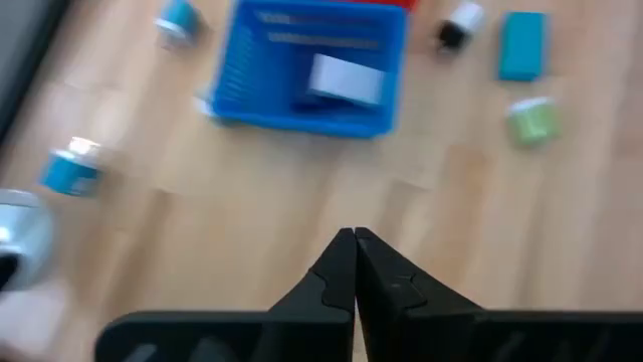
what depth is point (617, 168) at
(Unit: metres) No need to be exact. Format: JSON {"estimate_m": 0.29}
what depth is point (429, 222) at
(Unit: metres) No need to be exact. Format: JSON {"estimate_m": 0.30}
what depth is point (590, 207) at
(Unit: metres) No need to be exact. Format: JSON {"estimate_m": 0.28}
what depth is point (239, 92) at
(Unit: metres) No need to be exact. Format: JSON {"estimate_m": 0.31}
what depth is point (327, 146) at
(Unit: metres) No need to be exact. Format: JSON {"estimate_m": 0.32}
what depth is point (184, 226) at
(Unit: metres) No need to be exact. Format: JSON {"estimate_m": 0.32}
